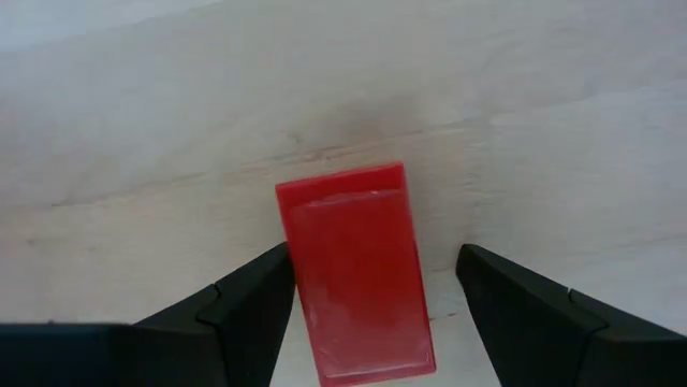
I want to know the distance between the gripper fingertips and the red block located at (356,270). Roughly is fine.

3cm.

